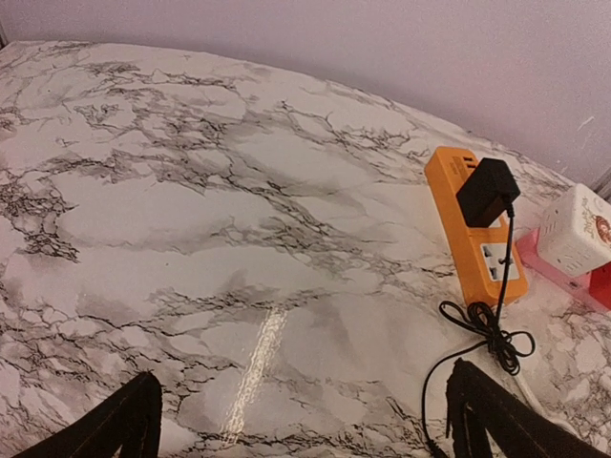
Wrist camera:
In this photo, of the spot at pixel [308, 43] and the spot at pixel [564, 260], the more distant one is the spot at pixel [308, 43].
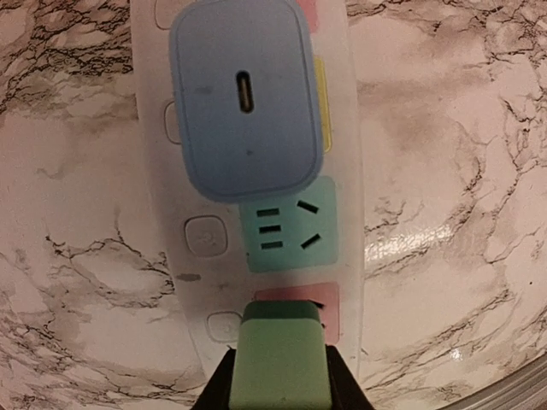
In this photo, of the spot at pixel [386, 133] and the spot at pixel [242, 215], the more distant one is the spot at pixel [386, 133].
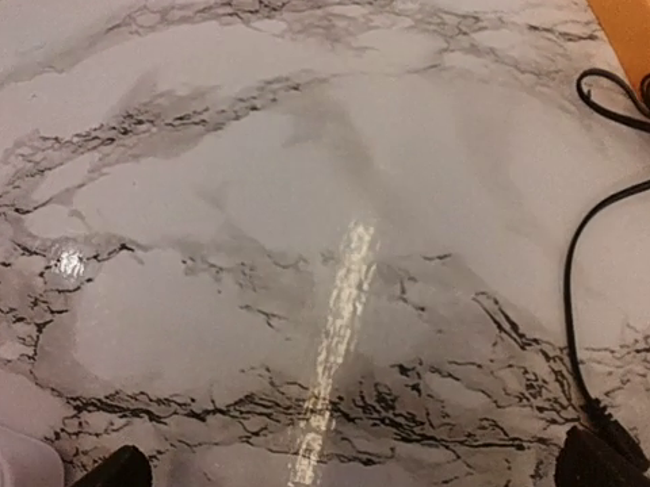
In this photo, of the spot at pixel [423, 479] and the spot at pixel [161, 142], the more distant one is the spot at pixel [161, 142].
